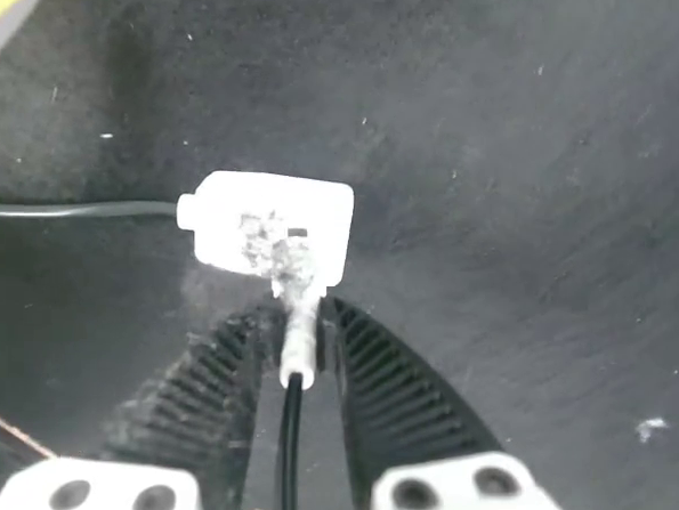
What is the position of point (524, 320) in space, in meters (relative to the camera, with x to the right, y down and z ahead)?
(0.069, 0.024, 0.197)

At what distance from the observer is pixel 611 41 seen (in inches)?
5.97

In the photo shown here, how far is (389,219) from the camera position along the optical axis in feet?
0.589

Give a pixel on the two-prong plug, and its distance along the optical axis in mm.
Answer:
[297, 332], 130 mm

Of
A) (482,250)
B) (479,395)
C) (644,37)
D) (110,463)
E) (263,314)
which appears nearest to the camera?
(110,463)

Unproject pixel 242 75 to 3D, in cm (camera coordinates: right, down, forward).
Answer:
(-3.0, -5.5, 15.8)

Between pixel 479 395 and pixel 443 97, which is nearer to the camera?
pixel 443 97

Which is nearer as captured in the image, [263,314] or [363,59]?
[263,314]

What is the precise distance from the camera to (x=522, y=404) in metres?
0.216

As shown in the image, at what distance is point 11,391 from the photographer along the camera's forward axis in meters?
0.220

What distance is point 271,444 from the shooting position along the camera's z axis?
0.754 feet

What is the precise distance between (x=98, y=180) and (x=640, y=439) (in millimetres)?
238

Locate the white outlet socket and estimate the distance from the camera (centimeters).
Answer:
[268, 224], 15.8 centimeters

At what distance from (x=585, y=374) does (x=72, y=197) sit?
203mm

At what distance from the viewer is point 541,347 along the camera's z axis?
20.3 centimetres

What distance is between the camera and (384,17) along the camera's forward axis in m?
0.149

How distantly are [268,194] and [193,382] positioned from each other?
7.3cm

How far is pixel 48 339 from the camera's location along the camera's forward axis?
20.7 cm
